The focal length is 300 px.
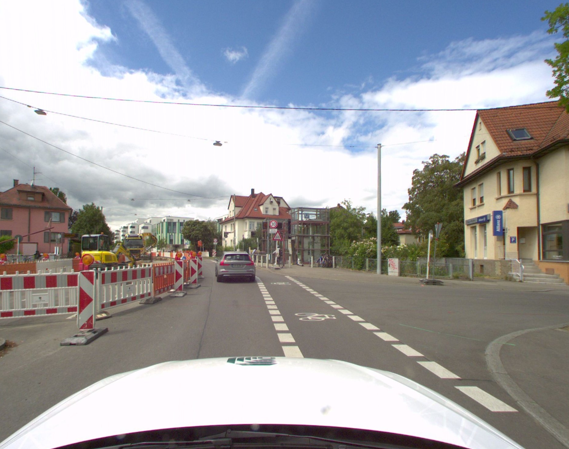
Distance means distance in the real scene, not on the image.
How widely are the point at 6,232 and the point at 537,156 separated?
53.2m

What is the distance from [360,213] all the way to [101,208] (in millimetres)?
49063

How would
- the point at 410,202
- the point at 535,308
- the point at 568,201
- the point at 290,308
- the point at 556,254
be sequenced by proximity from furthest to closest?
the point at 410,202 > the point at 556,254 > the point at 568,201 > the point at 535,308 > the point at 290,308

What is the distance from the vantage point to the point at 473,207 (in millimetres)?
25360

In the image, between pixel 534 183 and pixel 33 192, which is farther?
pixel 33 192

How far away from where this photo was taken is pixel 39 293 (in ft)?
31.0

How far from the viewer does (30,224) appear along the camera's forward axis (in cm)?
3582

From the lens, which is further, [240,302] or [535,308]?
[535,308]

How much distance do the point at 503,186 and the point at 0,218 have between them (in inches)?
2050

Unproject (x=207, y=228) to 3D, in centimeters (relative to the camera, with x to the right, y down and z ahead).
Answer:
(-1521, 86, 5543)

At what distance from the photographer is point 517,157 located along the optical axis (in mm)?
20003

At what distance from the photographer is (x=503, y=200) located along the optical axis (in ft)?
68.9

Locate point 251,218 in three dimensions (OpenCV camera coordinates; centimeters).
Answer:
(-650, -110, 5414)

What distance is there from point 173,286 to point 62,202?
4087 cm

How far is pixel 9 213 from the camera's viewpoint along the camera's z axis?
34.5m

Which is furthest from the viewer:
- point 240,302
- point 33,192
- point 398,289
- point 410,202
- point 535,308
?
point 410,202

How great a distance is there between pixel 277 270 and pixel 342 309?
1285 cm

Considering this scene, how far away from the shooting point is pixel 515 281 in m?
18.6

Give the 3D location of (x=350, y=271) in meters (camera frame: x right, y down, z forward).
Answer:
(4.31, 3.24, 20.70)

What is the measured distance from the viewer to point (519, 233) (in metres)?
21.9

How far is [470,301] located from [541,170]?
14752 millimetres

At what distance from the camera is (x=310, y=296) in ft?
31.9

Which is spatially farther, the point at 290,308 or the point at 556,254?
the point at 556,254
